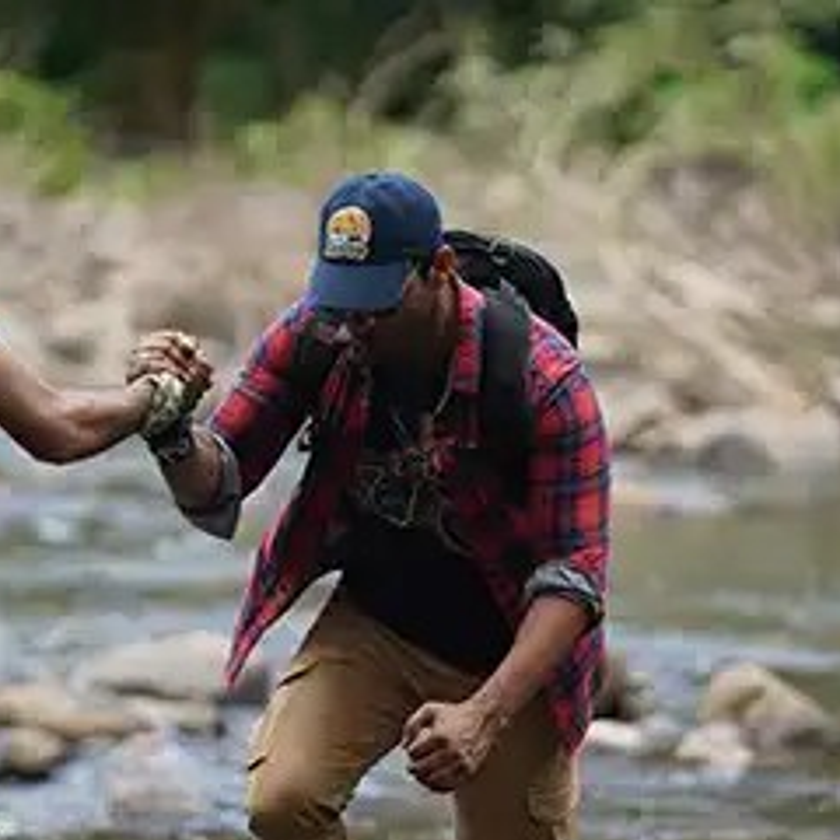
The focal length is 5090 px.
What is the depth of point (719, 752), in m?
14.899
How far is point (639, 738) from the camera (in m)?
15.186
